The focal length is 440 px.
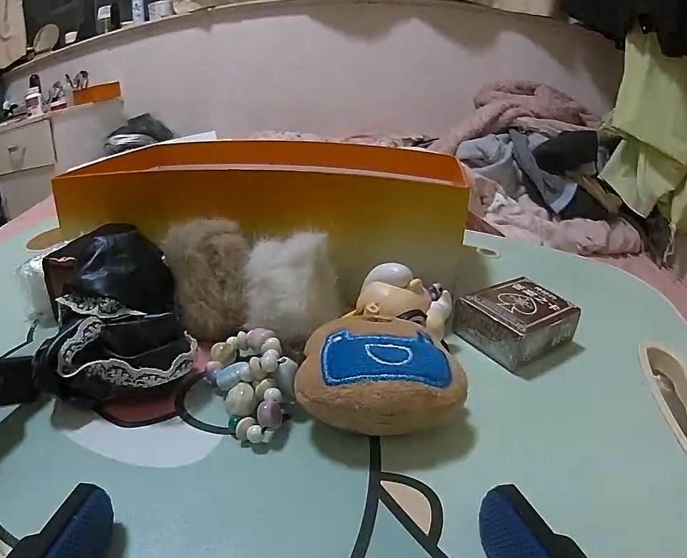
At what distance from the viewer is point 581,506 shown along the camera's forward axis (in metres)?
0.11

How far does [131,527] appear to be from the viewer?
0.10m

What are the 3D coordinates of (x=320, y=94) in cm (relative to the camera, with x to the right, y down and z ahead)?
(-5.5, -57.1, 125.9)

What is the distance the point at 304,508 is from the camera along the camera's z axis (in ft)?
0.36

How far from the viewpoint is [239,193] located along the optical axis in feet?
0.66

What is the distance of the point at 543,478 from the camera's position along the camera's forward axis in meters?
0.12

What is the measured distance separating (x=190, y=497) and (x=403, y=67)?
1279 millimetres

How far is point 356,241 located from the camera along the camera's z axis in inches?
8.12

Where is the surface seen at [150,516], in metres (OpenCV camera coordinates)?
(-0.054, 0.066, 0.101)

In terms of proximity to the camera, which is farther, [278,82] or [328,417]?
[278,82]

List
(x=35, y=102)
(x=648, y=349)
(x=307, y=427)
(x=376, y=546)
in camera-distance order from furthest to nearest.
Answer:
(x=35, y=102) > (x=648, y=349) > (x=307, y=427) > (x=376, y=546)

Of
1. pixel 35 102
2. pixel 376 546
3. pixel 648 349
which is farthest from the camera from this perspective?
pixel 35 102

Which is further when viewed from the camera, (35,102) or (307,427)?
(35,102)

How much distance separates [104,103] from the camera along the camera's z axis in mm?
1256

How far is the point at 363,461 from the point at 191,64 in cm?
149.0

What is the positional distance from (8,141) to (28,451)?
150.5 centimetres

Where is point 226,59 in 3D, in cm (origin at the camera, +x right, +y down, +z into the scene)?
(-35.0, -73.6, 126.4)

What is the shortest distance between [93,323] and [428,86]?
1.23 metres

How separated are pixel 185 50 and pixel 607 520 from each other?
5.127 ft

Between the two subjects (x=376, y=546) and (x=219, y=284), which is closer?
(x=376, y=546)

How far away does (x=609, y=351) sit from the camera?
0.20 metres

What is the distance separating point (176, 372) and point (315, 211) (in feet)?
0.32

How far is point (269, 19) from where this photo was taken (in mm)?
1187
